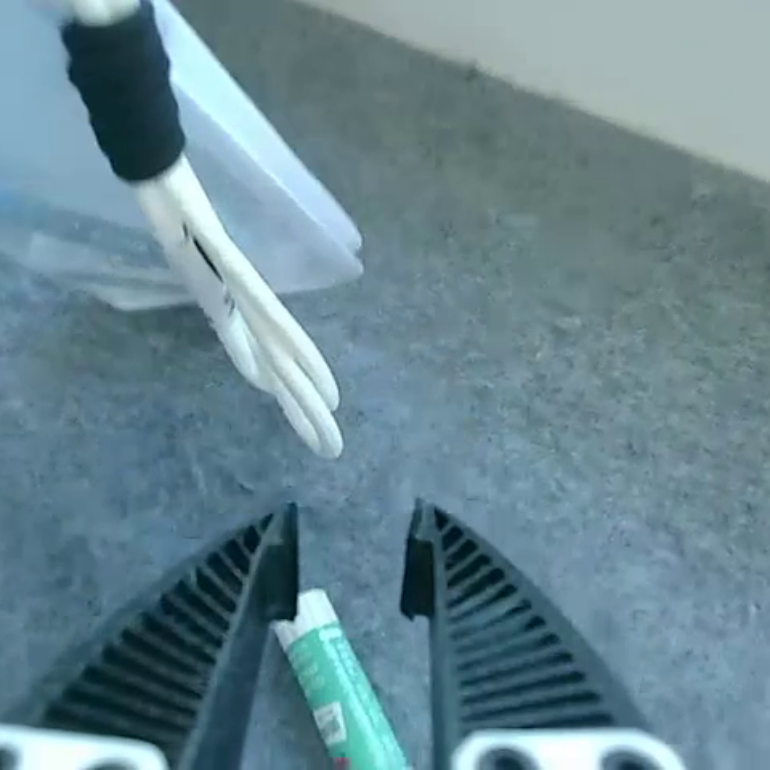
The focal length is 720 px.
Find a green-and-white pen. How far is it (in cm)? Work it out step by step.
Position in the image: (340, 695)
Edge pixels: (307, 704), (367, 675)
Size in pixels = √((367 − 307)² + (704 − 675)²) = 67 px
Physical size ≈ 2.0 cm
Distance = focal length × physical size ÷ size in pixels = 720 × 2.0 ÷ 67 = 21.5 cm
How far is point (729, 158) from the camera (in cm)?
40.1
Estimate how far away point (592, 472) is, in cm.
28.3
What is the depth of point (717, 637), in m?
0.25
